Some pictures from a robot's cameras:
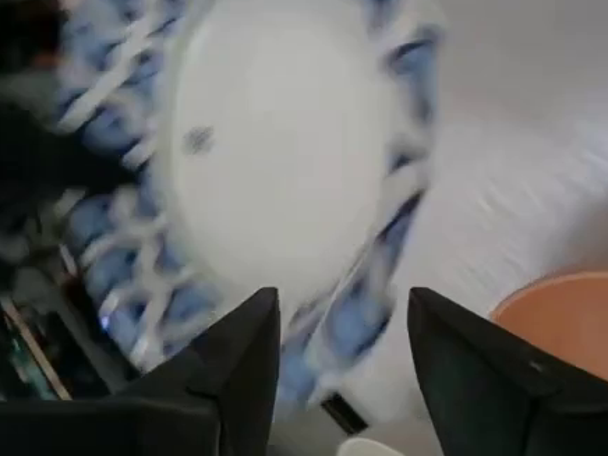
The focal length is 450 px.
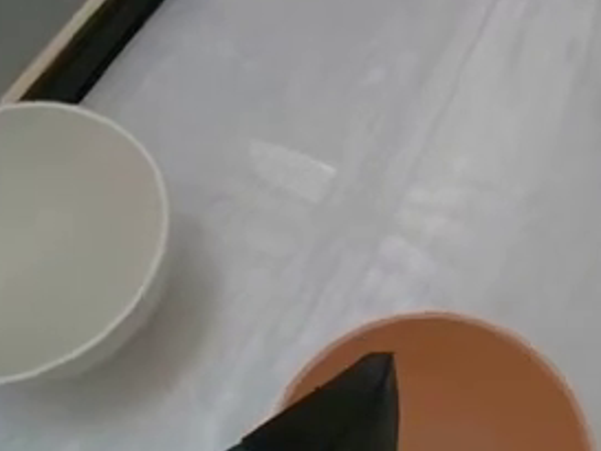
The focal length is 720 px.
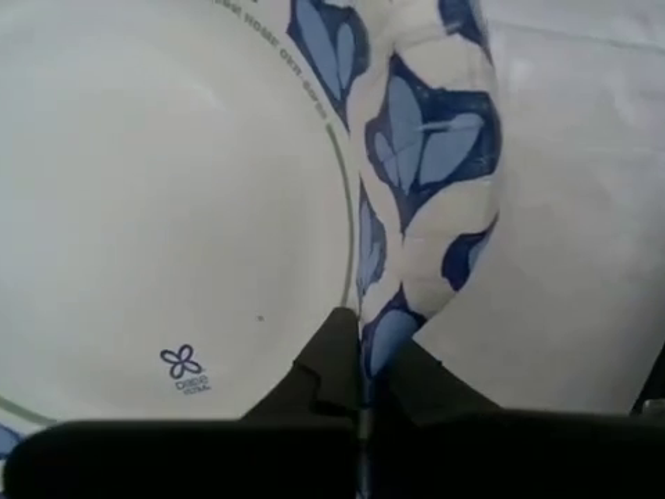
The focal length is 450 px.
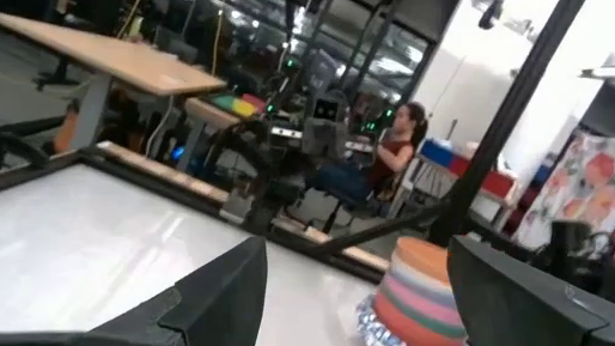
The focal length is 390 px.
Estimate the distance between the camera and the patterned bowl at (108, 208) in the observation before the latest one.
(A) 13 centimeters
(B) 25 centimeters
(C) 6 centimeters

(A)

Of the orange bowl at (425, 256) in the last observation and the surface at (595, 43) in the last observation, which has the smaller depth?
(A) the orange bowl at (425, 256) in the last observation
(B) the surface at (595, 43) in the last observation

(A)

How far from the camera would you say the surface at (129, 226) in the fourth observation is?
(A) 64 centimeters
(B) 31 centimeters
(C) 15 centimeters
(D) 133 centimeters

(A)

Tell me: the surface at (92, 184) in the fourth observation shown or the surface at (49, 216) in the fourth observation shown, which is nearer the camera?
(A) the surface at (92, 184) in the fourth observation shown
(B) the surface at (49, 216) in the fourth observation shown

(B)

